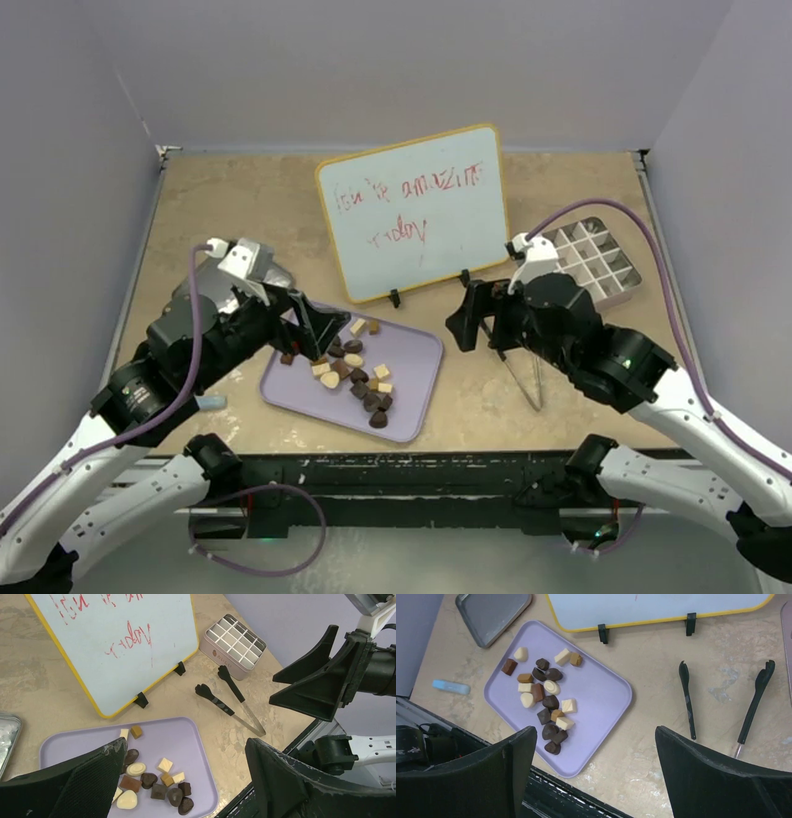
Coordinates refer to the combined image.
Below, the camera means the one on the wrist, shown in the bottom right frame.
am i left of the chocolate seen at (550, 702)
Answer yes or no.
no

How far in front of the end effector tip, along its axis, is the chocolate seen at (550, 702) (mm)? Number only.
182

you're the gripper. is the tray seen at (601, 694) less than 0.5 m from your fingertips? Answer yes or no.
yes

